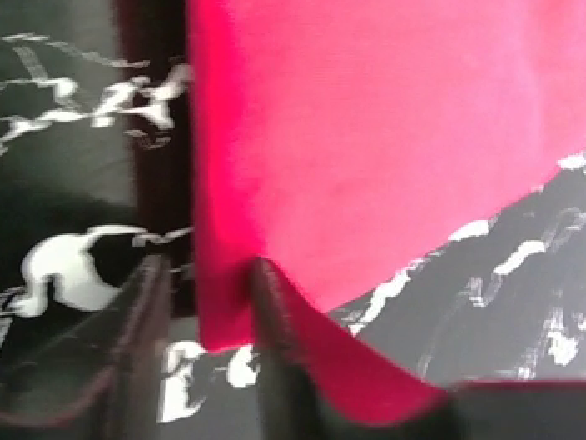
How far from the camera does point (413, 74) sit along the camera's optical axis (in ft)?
0.569

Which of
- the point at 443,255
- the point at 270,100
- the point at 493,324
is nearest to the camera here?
the point at 270,100

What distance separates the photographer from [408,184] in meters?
0.186

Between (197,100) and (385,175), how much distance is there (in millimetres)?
63

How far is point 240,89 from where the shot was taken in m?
0.136

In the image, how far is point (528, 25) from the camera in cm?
21.8

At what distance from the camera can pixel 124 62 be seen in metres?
0.130

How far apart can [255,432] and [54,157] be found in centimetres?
11.1

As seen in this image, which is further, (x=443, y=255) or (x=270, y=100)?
(x=443, y=255)

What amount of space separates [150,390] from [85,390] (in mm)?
39

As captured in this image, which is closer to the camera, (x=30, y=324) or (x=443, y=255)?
(x=30, y=324)

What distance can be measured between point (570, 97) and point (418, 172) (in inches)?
4.04

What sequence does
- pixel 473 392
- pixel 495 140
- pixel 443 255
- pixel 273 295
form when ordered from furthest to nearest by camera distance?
pixel 443 255, pixel 495 140, pixel 273 295, pixel 473 392

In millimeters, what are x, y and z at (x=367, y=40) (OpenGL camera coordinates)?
(18, 43, -157)

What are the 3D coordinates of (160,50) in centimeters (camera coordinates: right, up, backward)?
(-2.8, 3.6, -13.7)

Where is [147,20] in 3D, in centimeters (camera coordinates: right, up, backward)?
(-3.0, 4.2, -13.2)

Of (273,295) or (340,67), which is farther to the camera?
(340,67)

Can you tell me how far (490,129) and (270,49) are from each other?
0.098m

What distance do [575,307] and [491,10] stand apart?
0.891 ft

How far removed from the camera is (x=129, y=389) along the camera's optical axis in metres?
0.084

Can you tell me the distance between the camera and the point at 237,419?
18.9cm

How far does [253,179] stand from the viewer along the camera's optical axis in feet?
0.477

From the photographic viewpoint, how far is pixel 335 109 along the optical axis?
15.6cm
